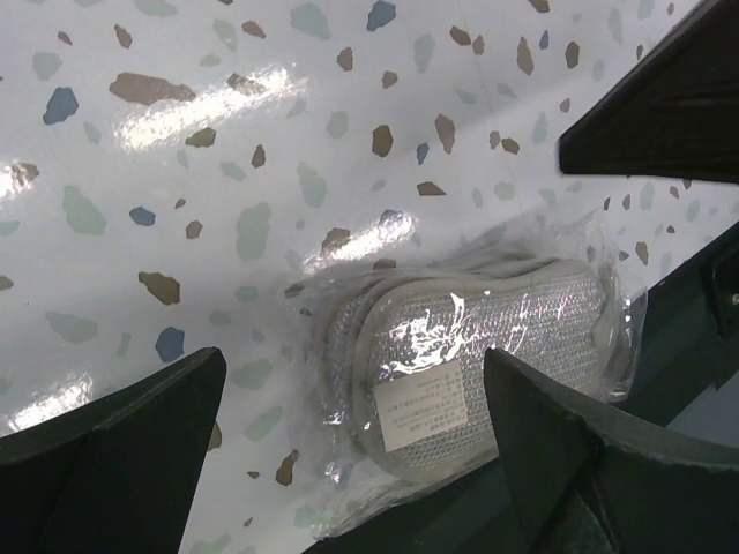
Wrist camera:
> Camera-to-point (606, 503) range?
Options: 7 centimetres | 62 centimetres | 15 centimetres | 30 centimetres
7 centimetres
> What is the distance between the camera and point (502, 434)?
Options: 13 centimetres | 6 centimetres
13 centimetres
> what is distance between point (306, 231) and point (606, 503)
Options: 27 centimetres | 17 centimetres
17 centimetres
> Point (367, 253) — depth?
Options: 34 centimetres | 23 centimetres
23 centimetres
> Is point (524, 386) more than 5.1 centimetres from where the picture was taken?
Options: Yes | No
Yes
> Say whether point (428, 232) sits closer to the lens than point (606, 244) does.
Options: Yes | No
Yes
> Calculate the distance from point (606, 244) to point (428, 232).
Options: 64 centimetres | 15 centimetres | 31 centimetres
15 centimetres
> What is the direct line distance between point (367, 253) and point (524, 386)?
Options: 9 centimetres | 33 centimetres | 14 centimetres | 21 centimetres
14 centimetres
